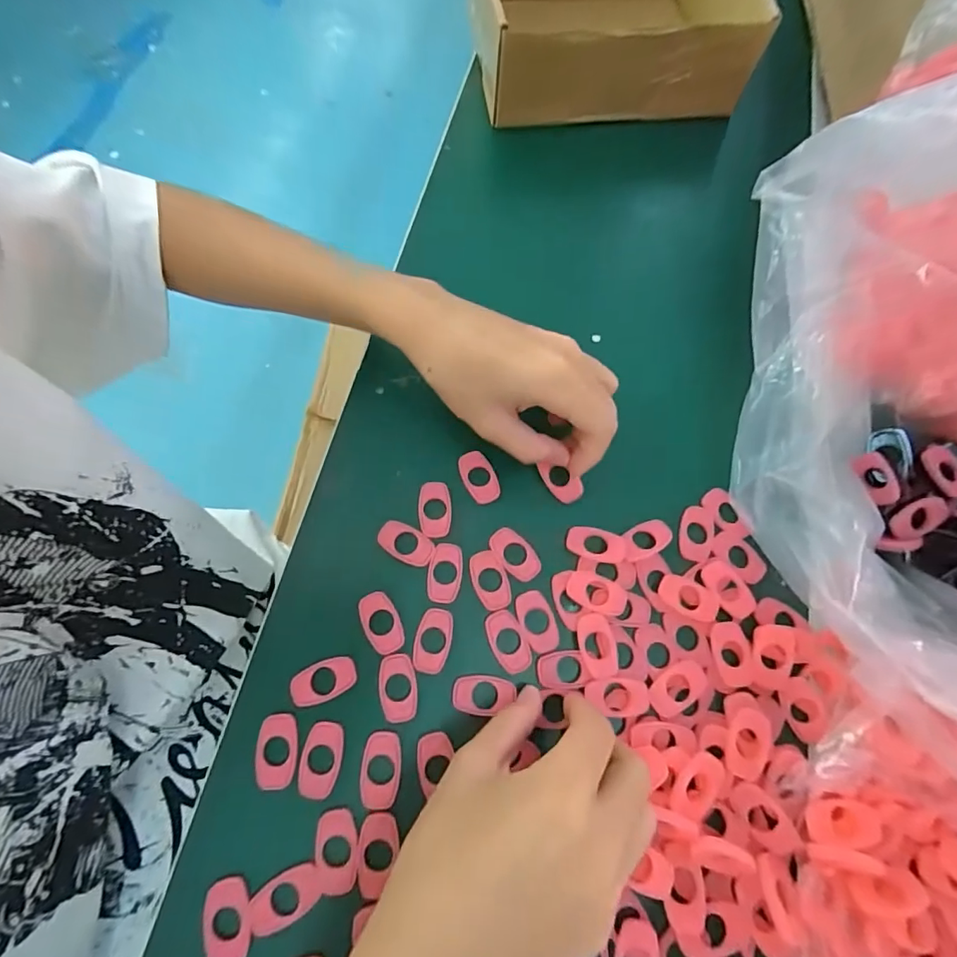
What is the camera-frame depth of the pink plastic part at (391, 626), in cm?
26.3
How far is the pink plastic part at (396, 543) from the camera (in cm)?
27.8
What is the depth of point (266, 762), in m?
0.24
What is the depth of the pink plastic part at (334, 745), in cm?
24.0
